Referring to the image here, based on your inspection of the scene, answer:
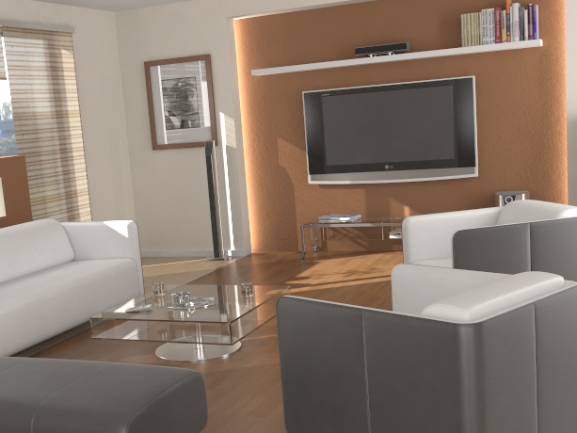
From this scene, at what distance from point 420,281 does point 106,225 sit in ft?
10.8

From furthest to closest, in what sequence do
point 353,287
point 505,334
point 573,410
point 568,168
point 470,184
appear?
point 470,184 > point 568,168 > point 353,287 > point 573,410 > point 505,334

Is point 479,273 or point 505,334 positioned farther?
point 479,273

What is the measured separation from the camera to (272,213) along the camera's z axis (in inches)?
331

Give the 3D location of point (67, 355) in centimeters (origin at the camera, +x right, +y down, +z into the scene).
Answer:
(-137, 86, 507)

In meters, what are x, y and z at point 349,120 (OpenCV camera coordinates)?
(0.57, -0.89, 7.90)

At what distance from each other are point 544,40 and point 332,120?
1.95 m

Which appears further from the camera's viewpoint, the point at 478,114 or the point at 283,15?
the point at 283,15

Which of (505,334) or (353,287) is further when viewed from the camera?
(353,287)

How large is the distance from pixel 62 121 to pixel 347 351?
5.19 meters

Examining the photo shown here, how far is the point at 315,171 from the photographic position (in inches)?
318

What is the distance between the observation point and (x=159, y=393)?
322cm

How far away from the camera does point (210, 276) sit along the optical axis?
290 inches

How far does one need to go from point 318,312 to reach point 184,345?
6.91 ft

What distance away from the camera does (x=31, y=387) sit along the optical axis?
10.9ft

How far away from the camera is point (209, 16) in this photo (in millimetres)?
8085

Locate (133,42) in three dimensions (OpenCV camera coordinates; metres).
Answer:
(-1.57, -1.75, 8.41)

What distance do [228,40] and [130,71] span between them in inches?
44.4

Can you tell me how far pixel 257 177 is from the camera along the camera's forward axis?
8415mm

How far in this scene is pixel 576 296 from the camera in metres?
3.14

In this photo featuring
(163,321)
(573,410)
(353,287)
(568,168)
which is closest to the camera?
(573,410)

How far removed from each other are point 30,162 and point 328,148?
108 inches

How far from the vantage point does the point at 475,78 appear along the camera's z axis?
7541 millimetres
